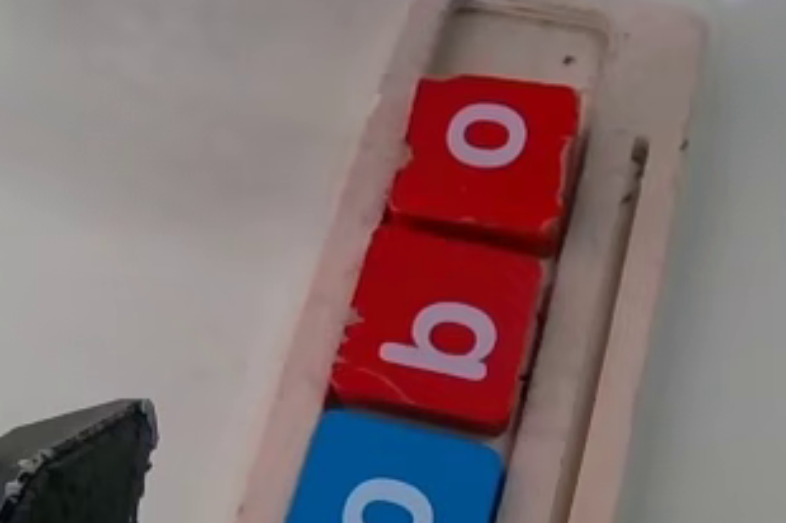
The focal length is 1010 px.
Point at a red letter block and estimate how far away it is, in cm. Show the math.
Position in the image: (490, 140)
Opposite edges: (409, 135), (572, 173)
Apparent span = √((572 − 409)² + (173 − 135)²) = 167 px
Real span ≈ 3.0 cm
Depth = focal length × real span / apparent span = 1010 × 3.0 / 167 = 18.1 cm
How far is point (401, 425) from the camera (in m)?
0.16
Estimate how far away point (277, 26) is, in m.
0.21
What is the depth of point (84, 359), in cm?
18.3
